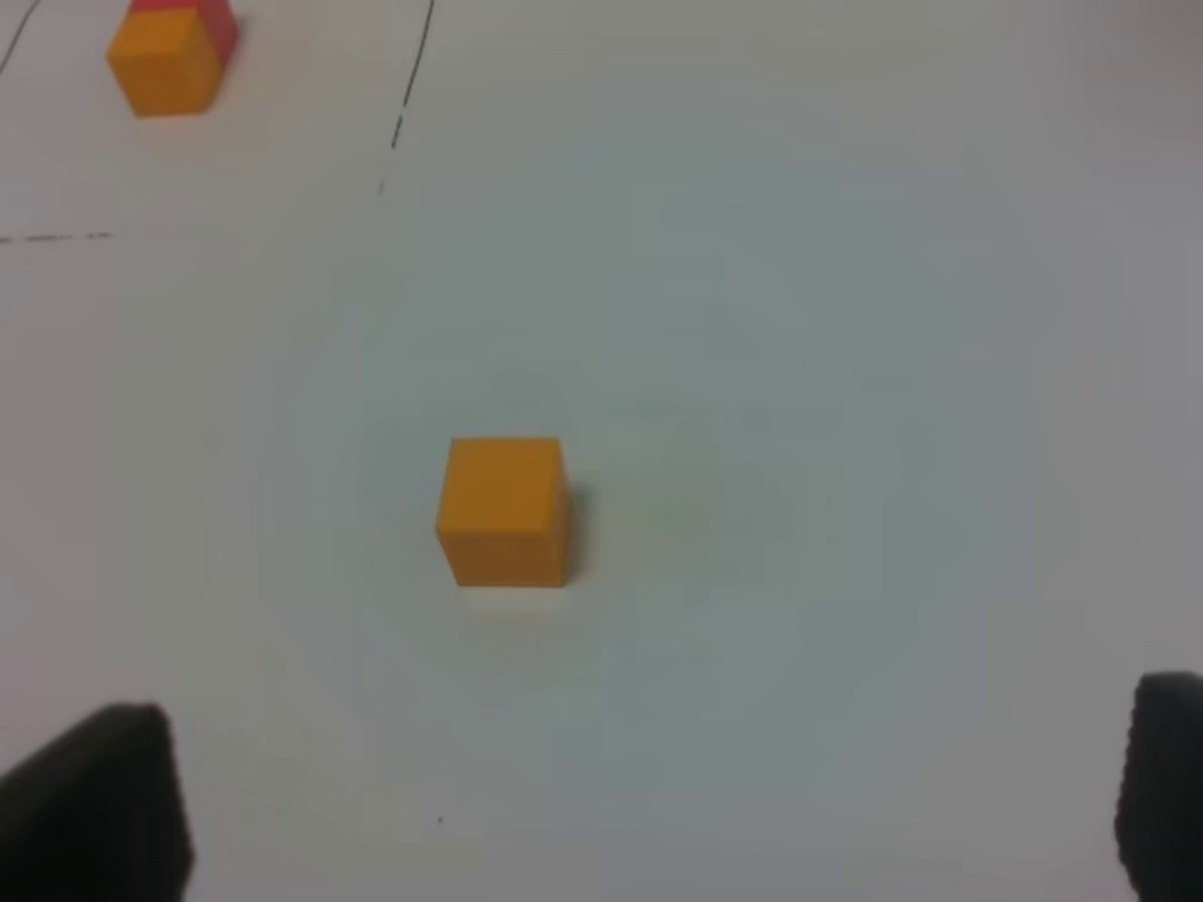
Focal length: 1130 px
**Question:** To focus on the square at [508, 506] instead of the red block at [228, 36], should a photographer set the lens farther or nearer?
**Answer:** nearer

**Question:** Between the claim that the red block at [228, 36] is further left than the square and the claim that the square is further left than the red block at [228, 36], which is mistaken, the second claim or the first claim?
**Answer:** the second claim

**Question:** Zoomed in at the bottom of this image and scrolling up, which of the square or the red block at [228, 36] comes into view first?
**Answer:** the square

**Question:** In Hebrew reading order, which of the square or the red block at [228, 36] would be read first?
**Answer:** the square

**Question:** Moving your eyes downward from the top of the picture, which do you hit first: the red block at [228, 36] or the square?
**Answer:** the red block

